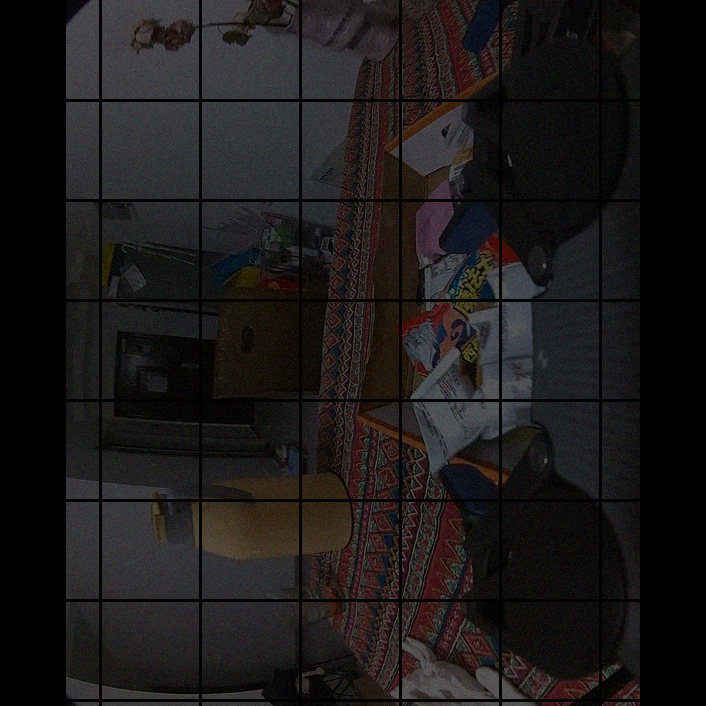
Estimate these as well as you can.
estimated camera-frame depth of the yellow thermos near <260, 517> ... 0.418 metres
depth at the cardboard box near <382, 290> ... 0.357 metres
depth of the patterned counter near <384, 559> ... 0.392 metres
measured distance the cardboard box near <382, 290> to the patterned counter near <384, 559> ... 0.353 metres
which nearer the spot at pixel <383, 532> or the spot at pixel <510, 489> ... the spot at pixel <510, 489>
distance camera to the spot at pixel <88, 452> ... 2.262 metres
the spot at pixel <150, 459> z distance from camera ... 2.609 metres
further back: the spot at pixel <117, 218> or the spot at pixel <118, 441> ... the spot at pixel <118, 441>
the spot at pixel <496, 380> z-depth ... 0.190 metres
